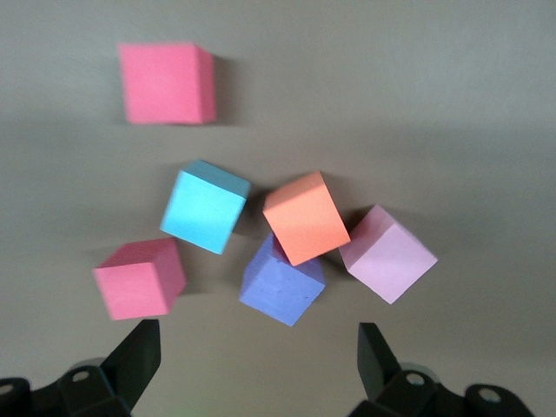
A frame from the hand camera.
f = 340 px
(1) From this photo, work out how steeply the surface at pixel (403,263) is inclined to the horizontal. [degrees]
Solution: 3 deg
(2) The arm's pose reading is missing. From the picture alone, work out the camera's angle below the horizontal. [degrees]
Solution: 72 deg
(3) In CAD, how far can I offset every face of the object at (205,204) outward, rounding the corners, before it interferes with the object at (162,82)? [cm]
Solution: 3.7 centimetres
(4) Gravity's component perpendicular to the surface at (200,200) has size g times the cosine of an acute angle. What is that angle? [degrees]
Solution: 2 deg
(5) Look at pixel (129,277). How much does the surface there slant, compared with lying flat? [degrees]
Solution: 4 deg
